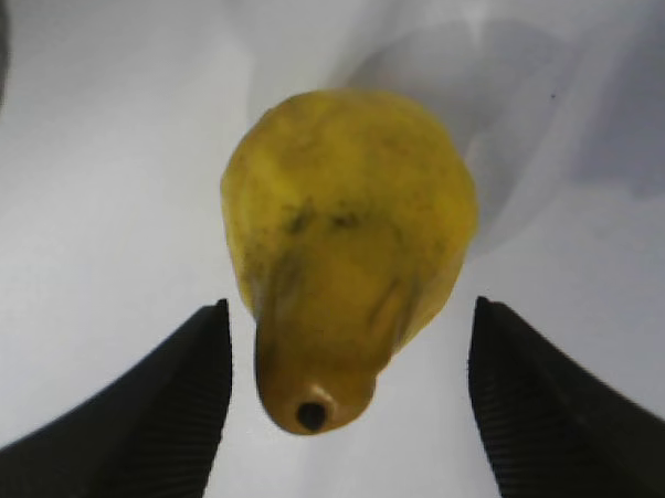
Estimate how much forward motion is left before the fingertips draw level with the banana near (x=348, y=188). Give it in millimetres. Roughly 12 mm
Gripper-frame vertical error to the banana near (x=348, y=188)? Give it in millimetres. 32 mm up
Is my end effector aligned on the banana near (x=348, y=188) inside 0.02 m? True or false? False
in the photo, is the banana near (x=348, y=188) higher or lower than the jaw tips Higher
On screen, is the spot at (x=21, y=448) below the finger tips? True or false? True
